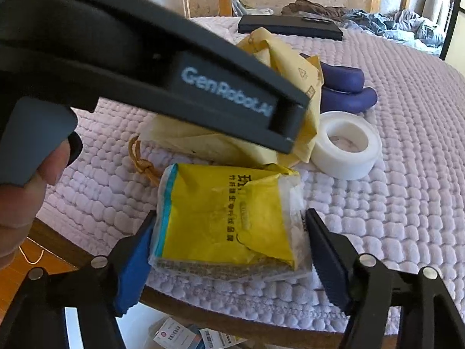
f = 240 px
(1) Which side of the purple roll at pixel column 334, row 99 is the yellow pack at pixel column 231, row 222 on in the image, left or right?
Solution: Left.
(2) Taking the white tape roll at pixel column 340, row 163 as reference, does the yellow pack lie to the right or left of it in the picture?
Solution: Left.
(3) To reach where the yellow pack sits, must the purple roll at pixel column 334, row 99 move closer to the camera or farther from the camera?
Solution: Closer.
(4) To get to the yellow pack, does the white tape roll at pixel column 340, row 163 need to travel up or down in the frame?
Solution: Down.
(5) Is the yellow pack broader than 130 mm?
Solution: No.
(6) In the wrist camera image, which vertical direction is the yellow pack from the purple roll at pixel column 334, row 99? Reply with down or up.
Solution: Down.
